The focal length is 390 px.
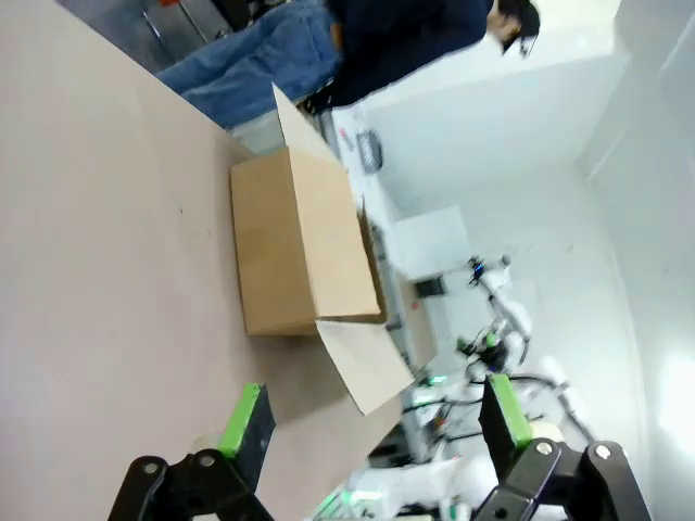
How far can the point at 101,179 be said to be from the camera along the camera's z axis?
12.52 inches

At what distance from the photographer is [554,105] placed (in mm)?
2066

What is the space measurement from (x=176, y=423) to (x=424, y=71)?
6.929ft

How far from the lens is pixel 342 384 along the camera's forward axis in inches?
29.64

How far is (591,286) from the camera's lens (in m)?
2.803

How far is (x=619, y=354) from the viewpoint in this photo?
2.650 metres

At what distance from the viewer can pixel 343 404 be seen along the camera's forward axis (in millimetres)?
733

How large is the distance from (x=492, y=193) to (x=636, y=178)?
1.331 meters

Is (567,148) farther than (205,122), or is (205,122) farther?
(567,148)

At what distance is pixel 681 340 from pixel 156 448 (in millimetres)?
2762

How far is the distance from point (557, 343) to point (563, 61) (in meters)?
2.179

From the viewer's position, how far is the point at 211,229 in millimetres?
482

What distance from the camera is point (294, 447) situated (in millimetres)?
521

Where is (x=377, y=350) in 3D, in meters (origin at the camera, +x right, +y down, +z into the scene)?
(0.051, 0.142, 0.657)

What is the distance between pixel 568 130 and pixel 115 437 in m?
2.935

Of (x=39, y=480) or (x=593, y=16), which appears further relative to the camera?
(x=593, y=16)

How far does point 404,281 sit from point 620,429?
235.6 cm

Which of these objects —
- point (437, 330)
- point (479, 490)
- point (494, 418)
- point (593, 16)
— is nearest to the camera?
point (494, 418)

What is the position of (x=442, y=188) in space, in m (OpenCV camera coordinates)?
(0.788, -0.649, 3.165)

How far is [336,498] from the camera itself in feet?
2.776

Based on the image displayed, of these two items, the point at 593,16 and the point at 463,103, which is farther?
the point at 463,103

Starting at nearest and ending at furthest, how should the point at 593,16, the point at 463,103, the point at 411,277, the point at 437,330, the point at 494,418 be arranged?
the point at 494,418 < the point at 593,16 < the point at 463,103 < the point at 411,277 < the point at 437,330

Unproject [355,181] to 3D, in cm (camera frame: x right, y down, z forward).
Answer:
(2.8, -29.6, 135.8)
